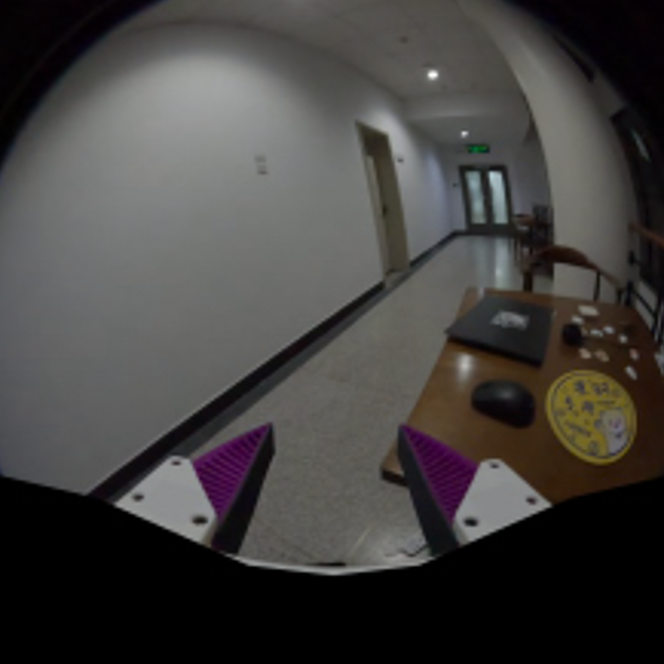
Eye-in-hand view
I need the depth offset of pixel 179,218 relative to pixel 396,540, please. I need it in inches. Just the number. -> 18.6
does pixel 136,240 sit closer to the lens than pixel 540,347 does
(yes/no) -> no
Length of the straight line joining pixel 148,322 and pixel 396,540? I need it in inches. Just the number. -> 61.0
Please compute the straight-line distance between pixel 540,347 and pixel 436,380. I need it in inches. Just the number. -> 9.6
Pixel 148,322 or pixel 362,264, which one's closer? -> pixel 148,322
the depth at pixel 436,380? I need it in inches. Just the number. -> 17.0
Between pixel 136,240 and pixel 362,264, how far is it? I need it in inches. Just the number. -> 90.1
